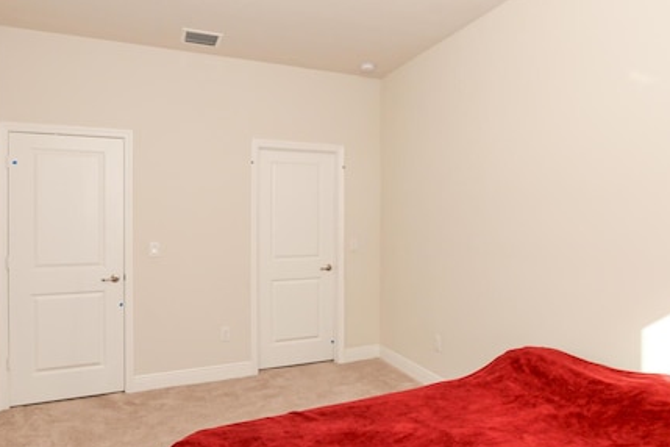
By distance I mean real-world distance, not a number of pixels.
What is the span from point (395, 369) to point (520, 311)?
5.91 ft

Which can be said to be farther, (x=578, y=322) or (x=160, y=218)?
(x=160, y=218)

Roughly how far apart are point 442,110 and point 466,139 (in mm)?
429

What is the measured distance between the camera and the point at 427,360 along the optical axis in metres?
4.03

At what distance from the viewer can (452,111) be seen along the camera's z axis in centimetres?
375

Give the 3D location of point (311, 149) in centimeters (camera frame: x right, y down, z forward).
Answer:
(-21, -69, 469)

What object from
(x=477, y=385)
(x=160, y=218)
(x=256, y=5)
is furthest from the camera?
(x=160, y=218)

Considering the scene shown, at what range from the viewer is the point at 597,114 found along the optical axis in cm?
249

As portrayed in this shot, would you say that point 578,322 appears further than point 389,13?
No

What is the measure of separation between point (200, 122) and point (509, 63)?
2.58 meters

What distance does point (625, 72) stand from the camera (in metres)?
2.33

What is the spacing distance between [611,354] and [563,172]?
1013 millimetres

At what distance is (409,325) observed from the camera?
4315 millimetres

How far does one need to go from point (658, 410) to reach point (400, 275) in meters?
2.92

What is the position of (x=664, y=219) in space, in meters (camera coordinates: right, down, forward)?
(1.49, -0.02, 2.11)

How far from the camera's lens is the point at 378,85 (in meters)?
4.95

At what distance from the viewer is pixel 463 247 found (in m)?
3.57

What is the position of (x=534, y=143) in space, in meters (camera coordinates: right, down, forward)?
(1.22, -0.48, 2.91)

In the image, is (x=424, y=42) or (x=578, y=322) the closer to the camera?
(x=578, y=322)

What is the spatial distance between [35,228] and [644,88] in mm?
4141

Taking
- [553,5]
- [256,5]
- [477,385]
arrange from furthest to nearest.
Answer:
[256,5] > [553,5] > [477,385]

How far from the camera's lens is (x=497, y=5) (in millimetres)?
3236

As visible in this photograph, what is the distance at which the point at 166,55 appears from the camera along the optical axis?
4.24 meters
